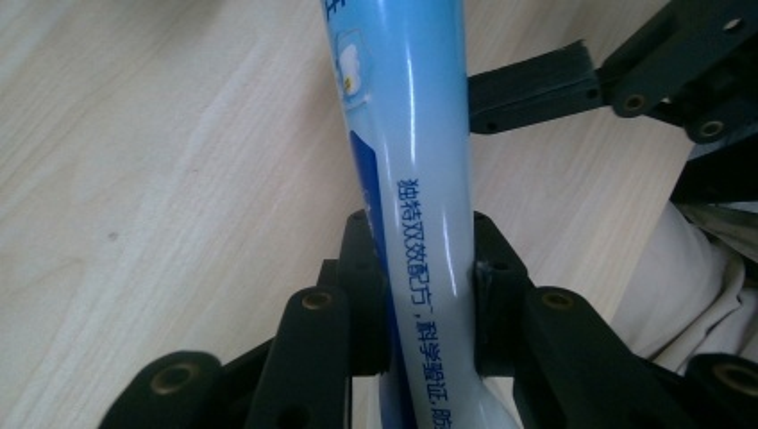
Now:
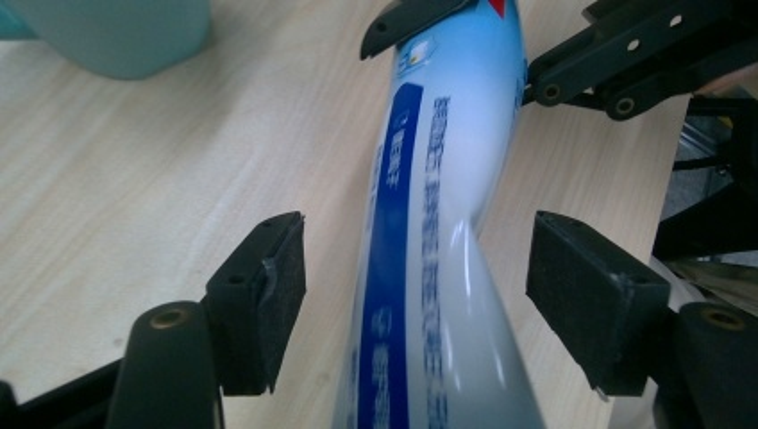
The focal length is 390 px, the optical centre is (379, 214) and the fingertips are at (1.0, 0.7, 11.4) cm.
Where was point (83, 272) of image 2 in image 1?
[71, 160]
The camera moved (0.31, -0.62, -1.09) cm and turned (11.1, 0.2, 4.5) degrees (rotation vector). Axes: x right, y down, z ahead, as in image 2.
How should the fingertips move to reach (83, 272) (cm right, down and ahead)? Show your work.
Same point in image 1: (71, 160)
Lens distortion: small
With the camera's turn undone = (71, 160) rotated by (-11.1, -0.2, -4.5) degrees = (69, 260)
Parallax in x = 69 - 83 = -14 px
Pixels from centre = 69 - 379 = -310 px
Depth = (focal length · move right - pixels from centre · move ahead) / parallax = (390 · 0.31 - (-310) · (-1.09)) / (-14) = (120.9 - 337.9) / (-14) = -217 / (-14) = 15.5 cm
Right of the camera = (x - centre x) · depth / focal length = (83 - 379) · 15.5 / 390 = -11.8 cm
Down from the camera = (y - centre y) · depth / focal length = (272 - 214) · 15.5 / 390 = 2.3 cm
From the fingertips = (right, down, depth) - fingertips = (-11.8, 2.3, 15.5) - (1.0, 0.7, 11.4) = (-12.8, 1.6, 4.1) cm
If I closed now, would that point be between the fingertips? no
